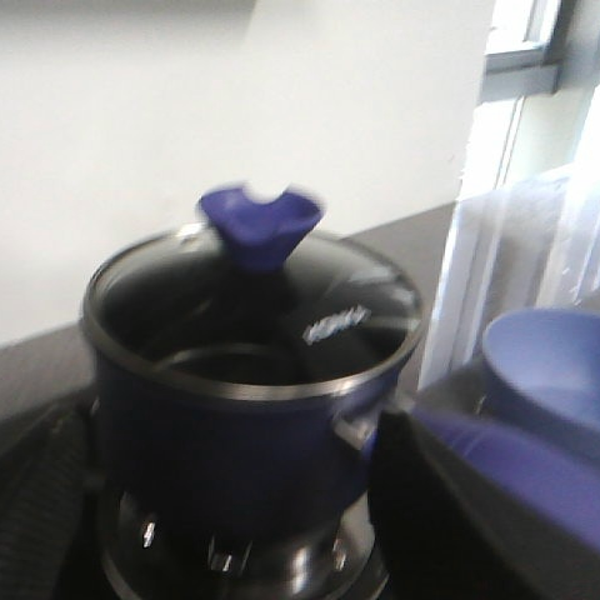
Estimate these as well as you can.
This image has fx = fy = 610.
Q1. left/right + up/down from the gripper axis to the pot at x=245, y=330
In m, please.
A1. 0.008 meters right and 0.044 meters down

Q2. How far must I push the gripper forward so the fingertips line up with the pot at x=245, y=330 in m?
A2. 0.143 meters

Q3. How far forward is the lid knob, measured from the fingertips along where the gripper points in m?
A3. 0.184 meters

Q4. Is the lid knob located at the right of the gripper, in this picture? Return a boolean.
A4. true

